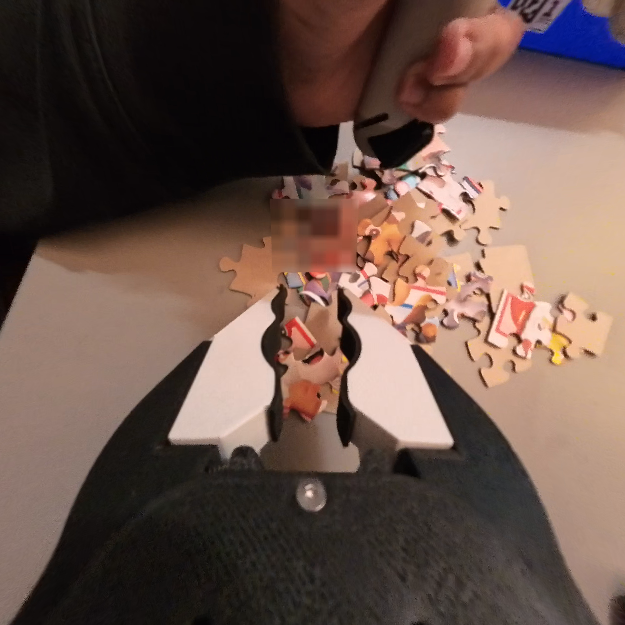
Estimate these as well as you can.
[INFO] distance from camera to point 76,317 (m): 0.159
[INFO] distance from camera to point 360,57 (m): 0.108
[INFO] distance from camera to point 53,343 (m): 0.155
[INFO] distance from camera to point 176,109 (m): 0.108
[INFO] distance from camera to point 267,42 (m): 0.087
[INFO] distance from camera to point 91,490 (m): 0.054
[INFO] point 121,396 distance from viewpoint (m): 0.155
